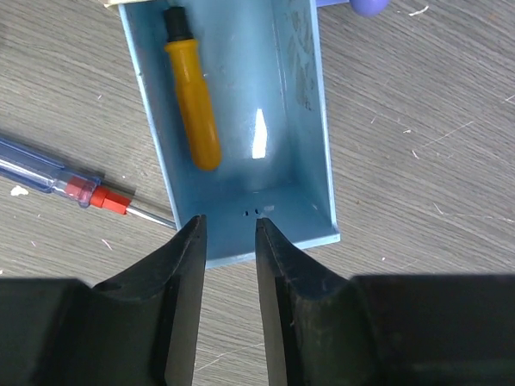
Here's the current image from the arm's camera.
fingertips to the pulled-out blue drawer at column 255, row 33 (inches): 5
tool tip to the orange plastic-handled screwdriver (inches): 3
